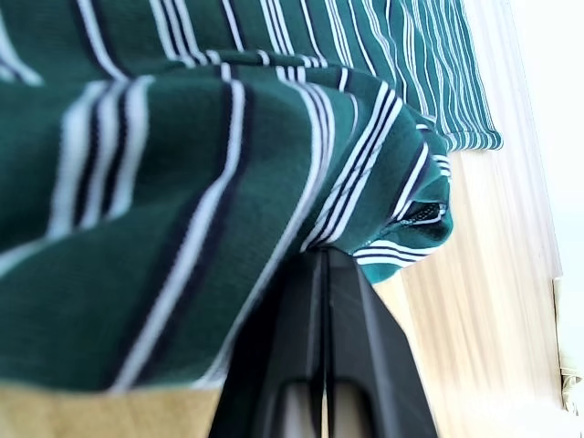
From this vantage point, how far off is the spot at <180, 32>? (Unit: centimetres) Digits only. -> 8.5
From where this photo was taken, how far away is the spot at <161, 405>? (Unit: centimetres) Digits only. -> 8.2
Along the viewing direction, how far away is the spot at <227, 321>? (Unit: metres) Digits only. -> 0.070
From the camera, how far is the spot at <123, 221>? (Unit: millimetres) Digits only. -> 64
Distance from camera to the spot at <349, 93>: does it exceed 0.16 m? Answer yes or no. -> No.
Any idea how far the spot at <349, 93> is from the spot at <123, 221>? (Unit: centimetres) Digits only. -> 8.1
